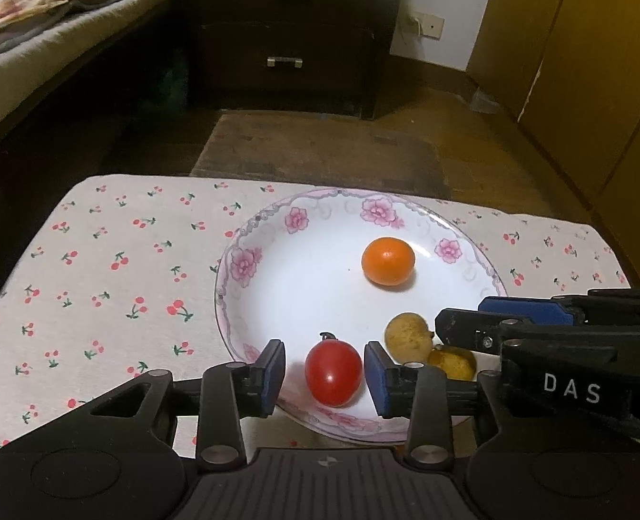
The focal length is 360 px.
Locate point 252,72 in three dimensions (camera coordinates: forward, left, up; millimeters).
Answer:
(855, 182, 506)

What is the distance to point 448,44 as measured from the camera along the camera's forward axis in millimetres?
1146

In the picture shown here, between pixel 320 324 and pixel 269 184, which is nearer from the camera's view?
pixel 320 324

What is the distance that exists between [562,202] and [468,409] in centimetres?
94.6

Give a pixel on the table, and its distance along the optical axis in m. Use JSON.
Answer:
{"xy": [89, 256], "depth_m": 0.231}

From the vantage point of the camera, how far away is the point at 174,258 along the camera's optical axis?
244 mm

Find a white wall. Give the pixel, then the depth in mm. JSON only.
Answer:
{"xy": [442, 4], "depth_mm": 1020}

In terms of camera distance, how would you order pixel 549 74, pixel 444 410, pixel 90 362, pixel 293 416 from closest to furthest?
pixel 444 410 < pixel 293 416 < pixel 90 362 < pixel 549 74

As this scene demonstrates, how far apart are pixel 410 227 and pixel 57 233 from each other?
0.292 meters

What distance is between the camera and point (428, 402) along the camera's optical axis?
0.079m

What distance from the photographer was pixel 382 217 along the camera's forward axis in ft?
0.884

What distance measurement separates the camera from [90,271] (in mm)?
223

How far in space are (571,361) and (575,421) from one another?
0.078ft

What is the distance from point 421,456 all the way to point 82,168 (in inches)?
19.97

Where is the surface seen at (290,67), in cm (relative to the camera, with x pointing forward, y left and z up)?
(85.4, 8.0, 51.7)

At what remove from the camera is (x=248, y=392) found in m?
0.102

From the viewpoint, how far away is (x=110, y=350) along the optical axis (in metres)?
0.187

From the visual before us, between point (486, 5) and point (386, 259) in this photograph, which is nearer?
point (386, 259)

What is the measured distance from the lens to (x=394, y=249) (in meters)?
0.228
